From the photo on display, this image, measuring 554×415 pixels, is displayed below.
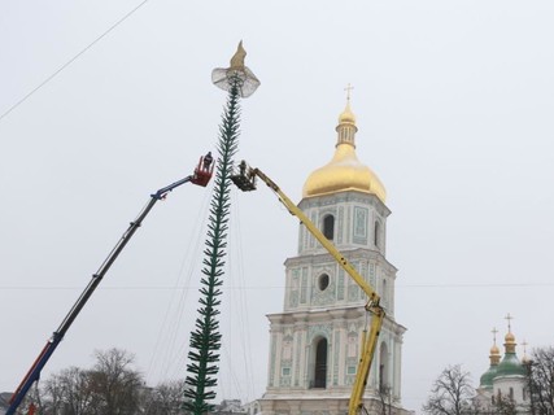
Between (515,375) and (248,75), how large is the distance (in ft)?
185

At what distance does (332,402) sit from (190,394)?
27.4 meters

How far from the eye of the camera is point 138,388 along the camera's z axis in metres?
66.5

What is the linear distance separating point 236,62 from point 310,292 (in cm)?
2897

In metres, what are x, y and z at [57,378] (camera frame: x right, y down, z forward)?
(-21.27, 16.59, 70.65)

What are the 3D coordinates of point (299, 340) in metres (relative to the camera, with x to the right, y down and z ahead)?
(1.44, 8.66, 46.40)

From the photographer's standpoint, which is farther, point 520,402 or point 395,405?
point 520,402

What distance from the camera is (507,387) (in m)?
67.7

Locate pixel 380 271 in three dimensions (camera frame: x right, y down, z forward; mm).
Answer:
(7044, 4360, 48050)

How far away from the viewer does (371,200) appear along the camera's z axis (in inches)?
1960

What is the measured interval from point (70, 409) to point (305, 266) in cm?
2446

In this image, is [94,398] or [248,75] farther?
[94,398]

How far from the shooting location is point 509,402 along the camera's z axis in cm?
5547

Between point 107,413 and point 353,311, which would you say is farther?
point 107,413

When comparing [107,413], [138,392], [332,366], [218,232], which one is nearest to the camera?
[218,232]

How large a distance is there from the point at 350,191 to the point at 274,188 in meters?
26.6

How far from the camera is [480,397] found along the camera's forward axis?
7069 cm

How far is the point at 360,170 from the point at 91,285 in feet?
103

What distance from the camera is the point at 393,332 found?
48433 mm

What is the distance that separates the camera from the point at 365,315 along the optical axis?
4419 centimetres

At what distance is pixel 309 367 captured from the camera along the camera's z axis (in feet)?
150

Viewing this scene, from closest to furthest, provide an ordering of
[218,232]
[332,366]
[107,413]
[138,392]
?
[218,232] < [332,366] < [107,413] < [138,392]

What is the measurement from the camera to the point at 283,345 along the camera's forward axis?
47021 mm
